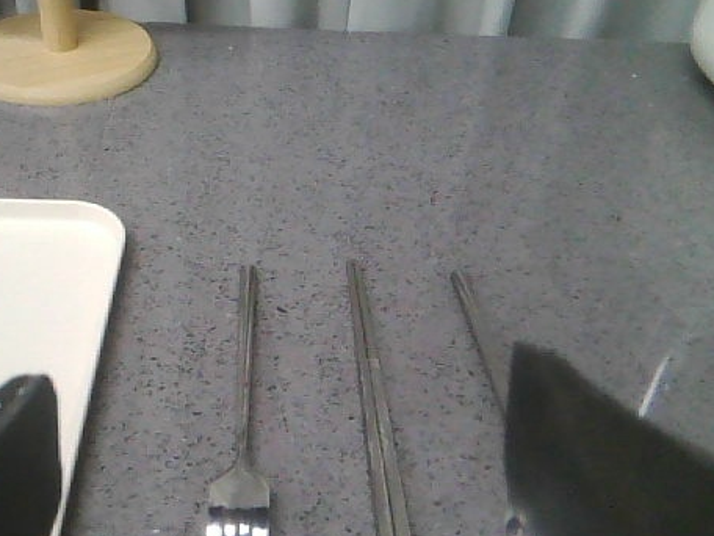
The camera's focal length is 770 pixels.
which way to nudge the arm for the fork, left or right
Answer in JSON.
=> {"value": "left"}
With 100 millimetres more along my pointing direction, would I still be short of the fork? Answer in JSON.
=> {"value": true}
